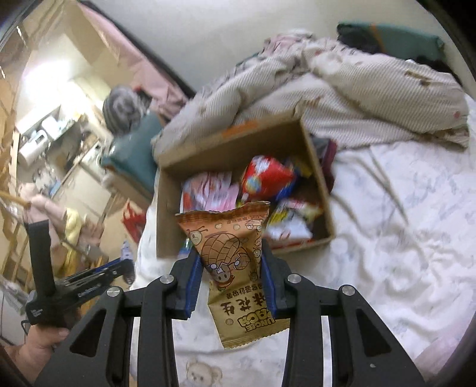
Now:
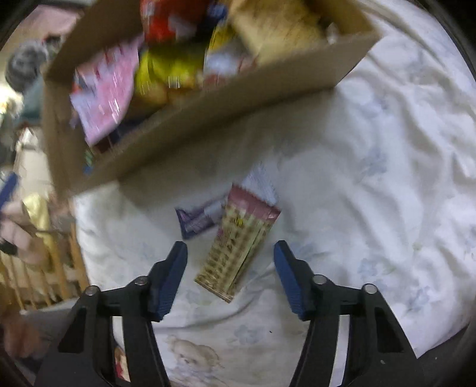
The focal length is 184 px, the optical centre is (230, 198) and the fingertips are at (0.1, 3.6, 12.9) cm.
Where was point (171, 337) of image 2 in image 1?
[192, 359]
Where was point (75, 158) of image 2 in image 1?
[174, 237]
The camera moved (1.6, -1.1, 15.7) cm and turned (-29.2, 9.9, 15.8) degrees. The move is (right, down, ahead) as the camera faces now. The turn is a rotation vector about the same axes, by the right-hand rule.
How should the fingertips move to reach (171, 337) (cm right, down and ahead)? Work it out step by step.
Same point in image 1: (192, 359)
Lens distortion: too large to triangulate
Estimated depth ≈ 16.1 cm
Right of the camera ≈ -7.0 cm
Down from the camera ≈ 16.3 cm
Offset = (right, down, depth) − fingertips = (-7.0, 16.3, 16.1) − (0.1, 3.6, 12.9) = (-7.1, 12.7, 3.2) cm
Between the fingers? no
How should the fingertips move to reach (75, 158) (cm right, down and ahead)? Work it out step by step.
Same point in image 1: (174, 237)
Lens distortion: too large to triangulate
Estimated depth ≈ 15.5 cm
Right of the camera ≈ -18.4 cm
Down from the camera ≈ -4.7 cm
Offset = (right, down, depth) − fingertips = (-18.4, -4.7, 15.5) − (0.1, 3.6, 12.9) = (-18.5, -8.3, 2.6) cm
Between the fingers? no
